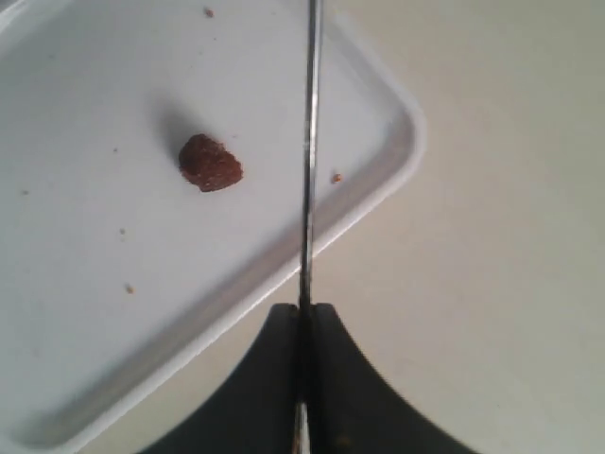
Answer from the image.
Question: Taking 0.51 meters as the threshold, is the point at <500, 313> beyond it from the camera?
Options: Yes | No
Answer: No

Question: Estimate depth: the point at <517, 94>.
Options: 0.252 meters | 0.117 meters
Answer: 0.252 meters

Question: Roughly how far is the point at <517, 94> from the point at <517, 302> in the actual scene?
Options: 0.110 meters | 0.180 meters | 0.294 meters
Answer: 0.110 meters

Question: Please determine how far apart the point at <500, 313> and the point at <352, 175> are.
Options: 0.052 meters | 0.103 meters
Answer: 0.103 meters

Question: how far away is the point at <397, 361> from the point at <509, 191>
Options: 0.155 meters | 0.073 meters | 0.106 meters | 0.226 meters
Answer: 0.106 meters

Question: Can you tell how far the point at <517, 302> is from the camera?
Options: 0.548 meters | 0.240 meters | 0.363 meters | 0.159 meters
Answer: 0.240 meters

